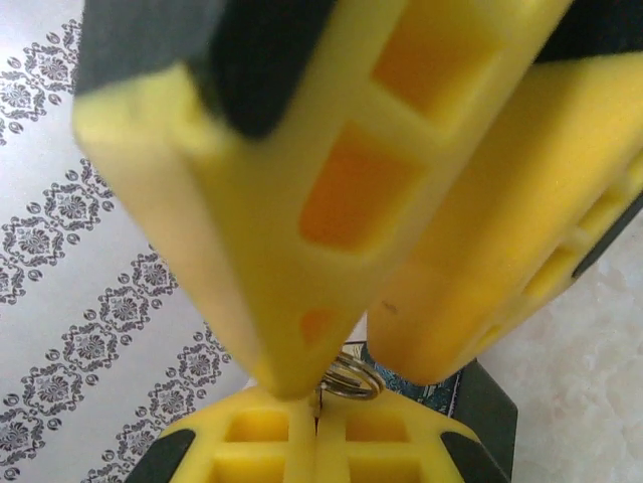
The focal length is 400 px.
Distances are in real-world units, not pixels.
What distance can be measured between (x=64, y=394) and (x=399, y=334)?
0.542m

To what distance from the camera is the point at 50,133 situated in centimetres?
49.7

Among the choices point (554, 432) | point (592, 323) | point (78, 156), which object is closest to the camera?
point (554, 432)

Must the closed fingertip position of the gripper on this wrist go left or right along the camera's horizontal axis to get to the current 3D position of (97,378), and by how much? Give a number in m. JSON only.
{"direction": "left", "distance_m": 0.277}

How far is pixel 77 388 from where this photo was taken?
485 millimetres

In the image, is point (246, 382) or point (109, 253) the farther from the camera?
point (246, 382)

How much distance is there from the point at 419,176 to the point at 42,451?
1.931 ft

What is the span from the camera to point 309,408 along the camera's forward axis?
0.072 metres

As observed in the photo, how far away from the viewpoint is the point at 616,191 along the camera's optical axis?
58 millimetres

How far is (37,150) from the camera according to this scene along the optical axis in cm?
48.7

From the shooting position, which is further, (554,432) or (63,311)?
(63,311)

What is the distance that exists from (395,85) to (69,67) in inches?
24.36

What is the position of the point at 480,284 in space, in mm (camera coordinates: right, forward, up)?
(26, 62, -6)

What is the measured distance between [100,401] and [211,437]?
53.1 cm

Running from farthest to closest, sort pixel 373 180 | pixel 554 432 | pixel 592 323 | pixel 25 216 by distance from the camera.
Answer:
pixel 25 216 > pixel 592 323 > pixel 554 432 > pixel 373 180

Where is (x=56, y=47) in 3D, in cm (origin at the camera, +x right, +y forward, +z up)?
(-33.6, 50.9, 25.6)

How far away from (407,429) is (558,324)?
0.318 m

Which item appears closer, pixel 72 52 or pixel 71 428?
pixel 71 428

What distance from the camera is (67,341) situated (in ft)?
1.591

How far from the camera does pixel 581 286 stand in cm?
33.2

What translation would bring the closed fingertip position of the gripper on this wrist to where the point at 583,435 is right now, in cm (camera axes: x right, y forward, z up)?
(17.6, 16.4, -9.1)

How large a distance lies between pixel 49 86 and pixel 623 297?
2.160 feet

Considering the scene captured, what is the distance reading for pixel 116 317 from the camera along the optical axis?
0.517 meters

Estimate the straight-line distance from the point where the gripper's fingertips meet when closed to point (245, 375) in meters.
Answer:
0.545

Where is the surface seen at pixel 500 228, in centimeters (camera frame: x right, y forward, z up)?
(2.8, 5.9, 0.2)

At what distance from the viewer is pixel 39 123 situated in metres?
0.490

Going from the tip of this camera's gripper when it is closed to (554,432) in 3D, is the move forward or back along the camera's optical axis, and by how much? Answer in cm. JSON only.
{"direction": "forward", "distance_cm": 17.7}
